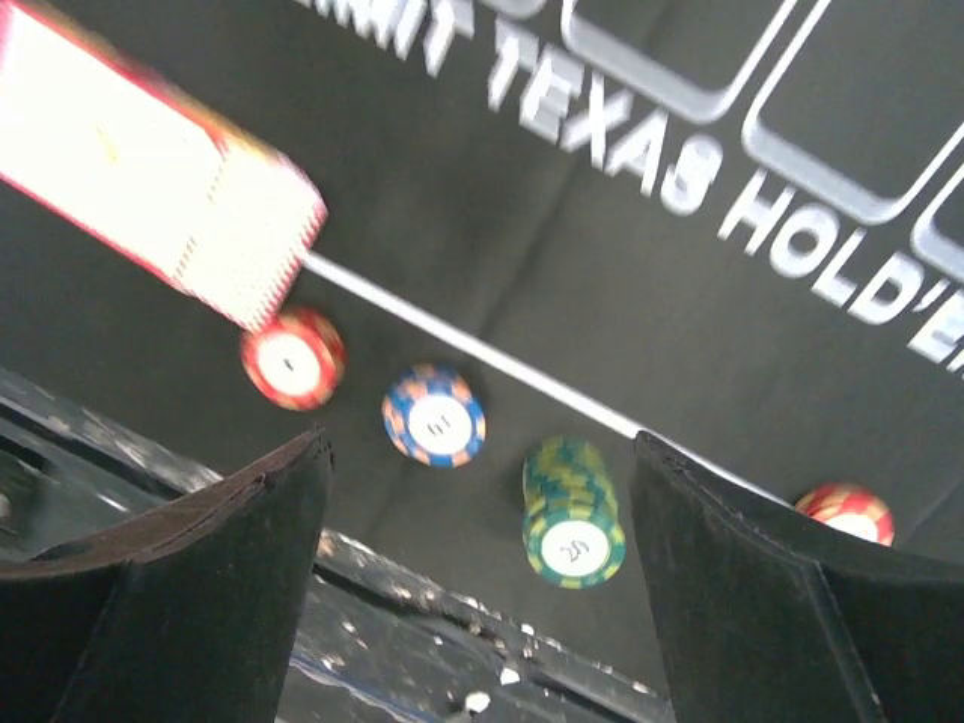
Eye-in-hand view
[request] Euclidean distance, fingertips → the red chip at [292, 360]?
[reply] 0.137 m.
